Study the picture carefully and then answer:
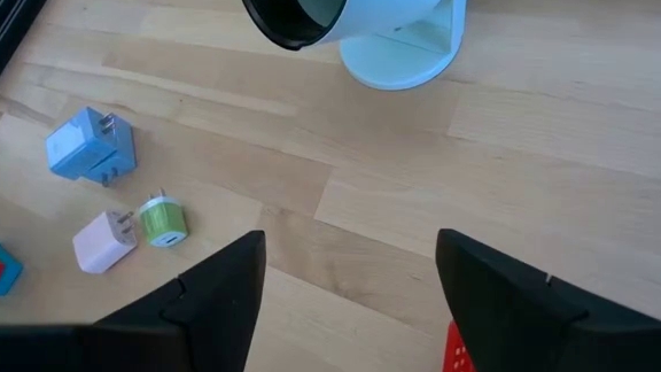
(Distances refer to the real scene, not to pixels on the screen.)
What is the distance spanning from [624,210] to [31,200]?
550 millimetres

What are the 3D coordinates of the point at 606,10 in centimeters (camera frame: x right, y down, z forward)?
(20.8, -13.2, 28.2)

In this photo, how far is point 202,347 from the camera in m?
0.06

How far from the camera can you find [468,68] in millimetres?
301

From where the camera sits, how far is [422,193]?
0.919 ft

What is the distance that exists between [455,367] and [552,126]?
18.1 centimetres

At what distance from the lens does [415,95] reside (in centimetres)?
30.8

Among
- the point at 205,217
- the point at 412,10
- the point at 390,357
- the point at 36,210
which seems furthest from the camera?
the point at 36,210

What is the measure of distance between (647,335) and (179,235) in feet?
1.06

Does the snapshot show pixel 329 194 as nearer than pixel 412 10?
No

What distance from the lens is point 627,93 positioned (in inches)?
10.22

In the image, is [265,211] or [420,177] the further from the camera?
[265,211]

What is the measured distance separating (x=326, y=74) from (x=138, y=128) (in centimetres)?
21.3

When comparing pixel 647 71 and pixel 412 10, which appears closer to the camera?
pixel 412 10

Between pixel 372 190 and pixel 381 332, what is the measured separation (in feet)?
0.34

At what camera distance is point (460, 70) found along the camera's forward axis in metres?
0.30

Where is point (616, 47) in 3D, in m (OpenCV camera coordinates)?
(0.207, -0.100, 0.271)

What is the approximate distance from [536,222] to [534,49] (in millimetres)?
136

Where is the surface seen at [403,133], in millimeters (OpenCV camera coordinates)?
(58, -42, 300)

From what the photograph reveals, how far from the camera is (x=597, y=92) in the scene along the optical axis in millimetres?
266

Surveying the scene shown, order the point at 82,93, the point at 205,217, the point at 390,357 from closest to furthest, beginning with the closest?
the point at 390,357, the point at 205,217, the point at 82,93

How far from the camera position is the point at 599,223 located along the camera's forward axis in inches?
9.44

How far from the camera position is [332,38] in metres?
0.20
